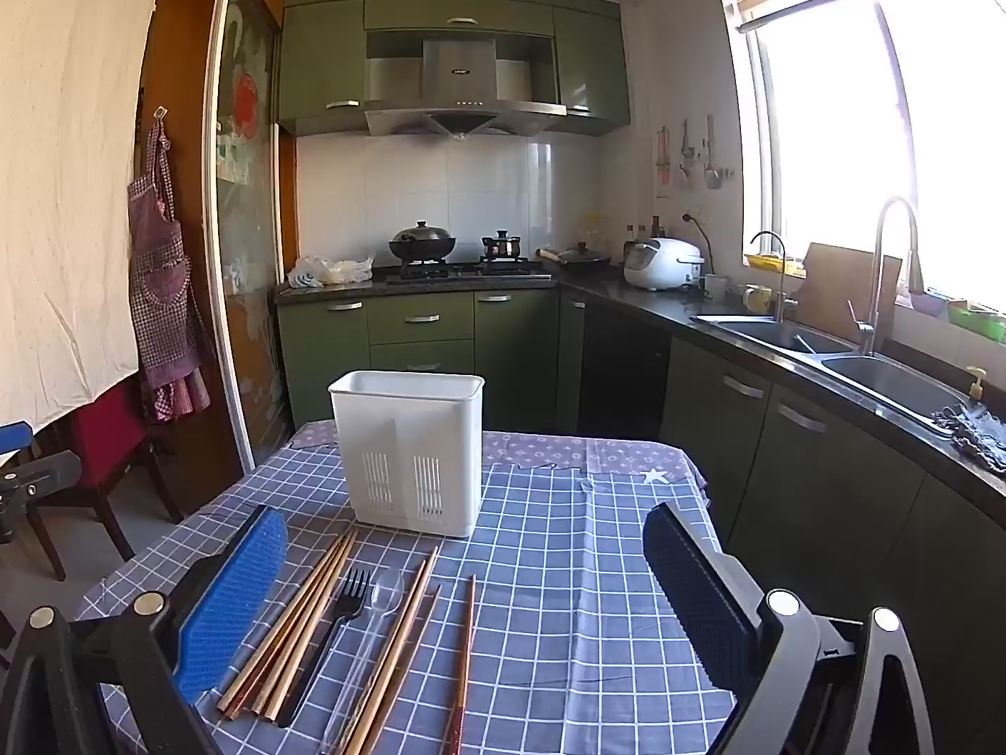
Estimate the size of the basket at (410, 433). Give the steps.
Real span ≈ 16.4 cm
Edge pixels: (402, 528), (406, 372)
Span in pixels = √((406 - 402)² + (528 - 372)²) = 156 px
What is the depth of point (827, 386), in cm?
57.5
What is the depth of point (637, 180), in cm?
195.1
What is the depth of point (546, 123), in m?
1.902
